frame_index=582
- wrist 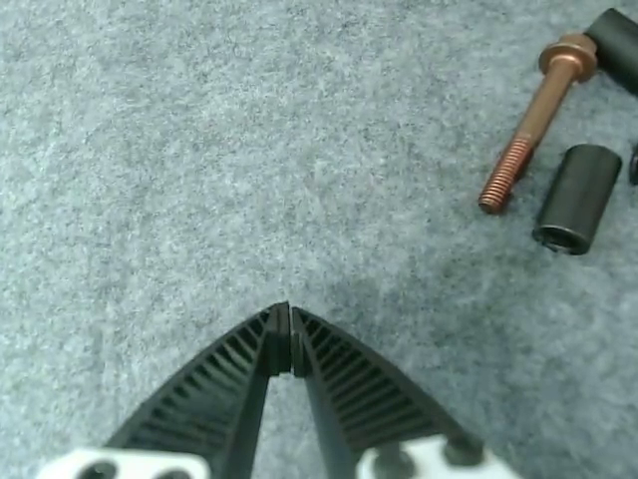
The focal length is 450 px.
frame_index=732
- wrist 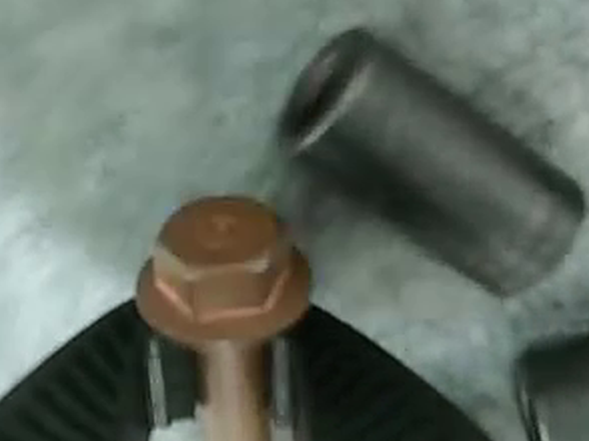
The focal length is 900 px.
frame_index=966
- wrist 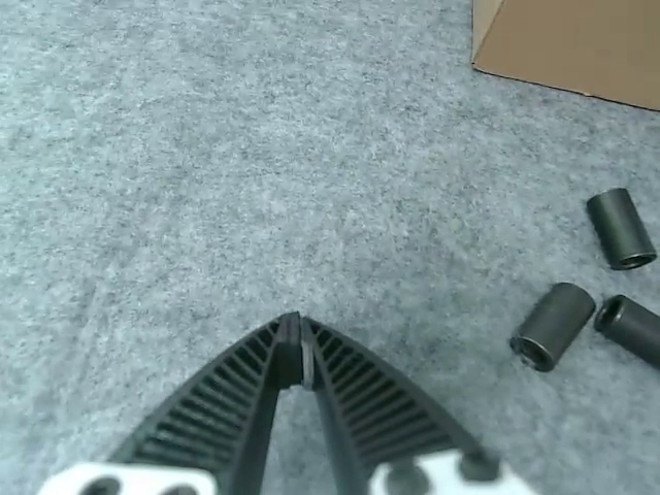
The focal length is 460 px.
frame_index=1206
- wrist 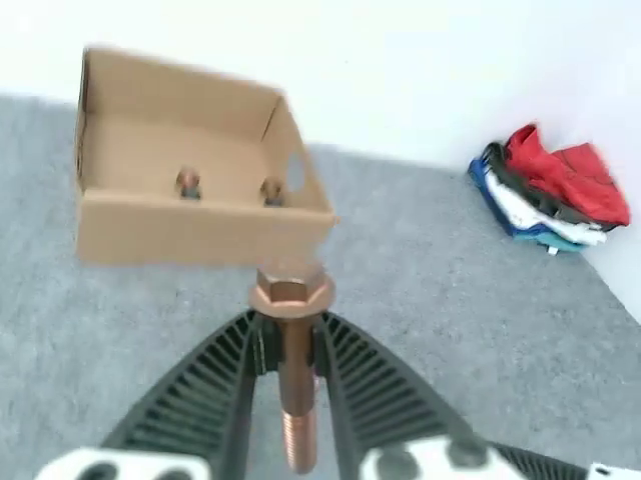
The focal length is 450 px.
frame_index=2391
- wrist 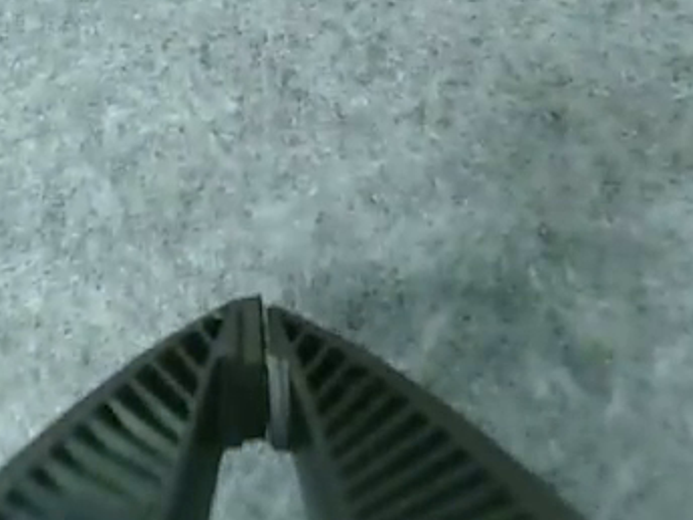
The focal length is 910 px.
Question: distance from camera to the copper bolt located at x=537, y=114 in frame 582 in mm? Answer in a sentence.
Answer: Along the camera's viewing axis, the copper bolt located at x=537, y=114 in frame 582 is 166 millimeters out.

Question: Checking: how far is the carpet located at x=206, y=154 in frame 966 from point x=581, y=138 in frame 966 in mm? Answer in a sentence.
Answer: The straight-line distance between the carpet located at x=206, y=154 in frame 966 and point x=581, y=138 in frame 966 is 193 millimeters.

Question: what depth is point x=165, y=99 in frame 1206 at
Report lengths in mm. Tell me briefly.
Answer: The scene depth at point x=165, y=99 in frame 1206 is 448 millimeters.

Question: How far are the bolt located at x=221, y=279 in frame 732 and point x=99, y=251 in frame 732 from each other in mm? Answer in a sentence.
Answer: A string stretched from the bolt located at x=221, y=279 in frame 732 to point x=99, y=251 in frame 732 would measure 30 millimeters.

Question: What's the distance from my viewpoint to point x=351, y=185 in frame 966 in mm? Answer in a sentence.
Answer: Along the camera's viewing axis, point x=351, y=185 in frame 966 is 215 millimeters out.

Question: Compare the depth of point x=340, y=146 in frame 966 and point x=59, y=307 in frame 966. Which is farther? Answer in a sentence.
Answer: Of point x=340, y=146 in frame 966 and point x=59, y=307 in frame 966, the more distant from the viewpoint is point x=340, y=146 in frame 966.

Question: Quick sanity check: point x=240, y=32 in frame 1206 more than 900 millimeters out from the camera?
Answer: no

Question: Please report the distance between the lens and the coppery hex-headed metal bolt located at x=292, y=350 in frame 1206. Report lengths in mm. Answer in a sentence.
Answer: The camera sees the coppery hex-headed metal bolt located at x=292, y=350 in frame 1206 at a depth of 119 millimeters.

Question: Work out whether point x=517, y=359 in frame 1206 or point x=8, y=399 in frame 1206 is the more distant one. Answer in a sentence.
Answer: Between point x=517, y=359 in frame 1206 and point x=8, y=399 in frame 1206, the more distant from the lens is point x=517, y=359 in frame 1206.

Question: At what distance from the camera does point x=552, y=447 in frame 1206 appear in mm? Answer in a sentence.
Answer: The picture puts point x=552, y=447 in frame 1206 at a depth of 402 millimeters.

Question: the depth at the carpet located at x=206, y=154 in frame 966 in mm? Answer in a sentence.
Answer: The z-distance from the camera to the carpet located at x=206, y=154 in frame 966 is 213 millimeters.

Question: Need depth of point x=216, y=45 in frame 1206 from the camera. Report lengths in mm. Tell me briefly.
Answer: Point x=216, y=45 in frame 1206 sits 456 millimeters from the camera.

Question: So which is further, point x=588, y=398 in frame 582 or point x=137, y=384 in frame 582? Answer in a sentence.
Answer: Of the pair point x=588, y=398 in frame 582 and point x=137, y=384 in frame 582, the one farther out is point x=137, y=384 in frame 582.

